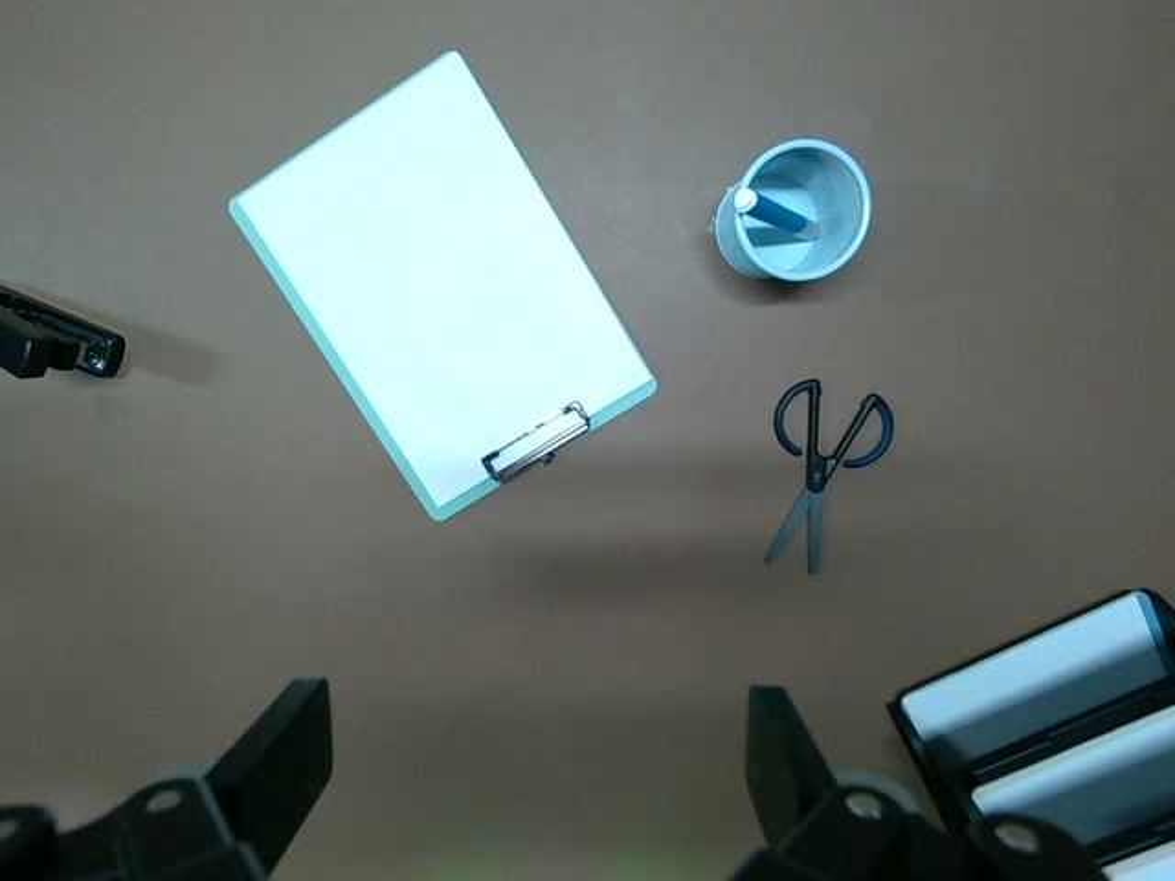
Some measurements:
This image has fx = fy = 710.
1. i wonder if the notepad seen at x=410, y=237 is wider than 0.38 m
No.
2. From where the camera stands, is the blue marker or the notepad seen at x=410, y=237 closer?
The nearer to the camera, of the blue marker and the notepad seen at x=410, y=237, is the blue marker.
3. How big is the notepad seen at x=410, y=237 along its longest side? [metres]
Along its longest axis, the notepad seen at x=410, y=237 measures 0.31 m.
